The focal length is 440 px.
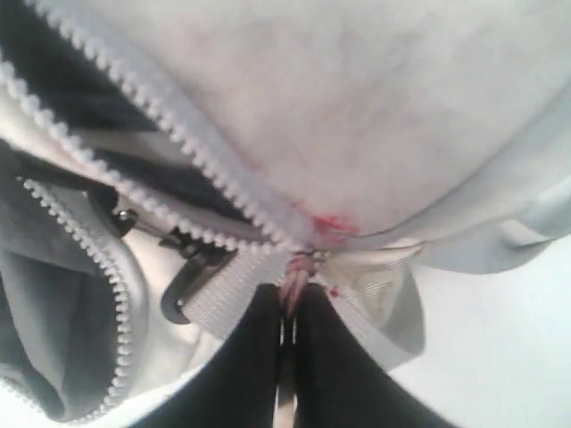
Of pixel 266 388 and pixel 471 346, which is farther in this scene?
pixel 471 346

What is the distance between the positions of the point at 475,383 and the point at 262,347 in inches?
10.17

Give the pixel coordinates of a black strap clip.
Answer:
(182,285)

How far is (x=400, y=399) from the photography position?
0.068m

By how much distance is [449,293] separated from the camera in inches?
10.92

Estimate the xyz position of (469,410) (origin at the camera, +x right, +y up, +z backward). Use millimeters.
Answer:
(119, -140, -286)

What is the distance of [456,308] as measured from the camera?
0.922 ft

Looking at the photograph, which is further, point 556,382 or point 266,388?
point 556,382

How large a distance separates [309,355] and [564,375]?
0.303 metres

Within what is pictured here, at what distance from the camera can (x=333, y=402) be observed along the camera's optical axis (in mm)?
66

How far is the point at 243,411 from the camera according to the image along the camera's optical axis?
6.3 cm

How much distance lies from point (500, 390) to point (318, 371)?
0.273 meters

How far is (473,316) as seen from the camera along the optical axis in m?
0.285

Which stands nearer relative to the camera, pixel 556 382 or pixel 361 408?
pixel 361 408

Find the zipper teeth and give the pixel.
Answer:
(178,142)

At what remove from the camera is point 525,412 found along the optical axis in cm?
29.7

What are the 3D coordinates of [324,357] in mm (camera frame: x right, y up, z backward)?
(7, -30, -81)

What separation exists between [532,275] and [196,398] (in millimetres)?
287

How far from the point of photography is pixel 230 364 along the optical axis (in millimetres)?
77
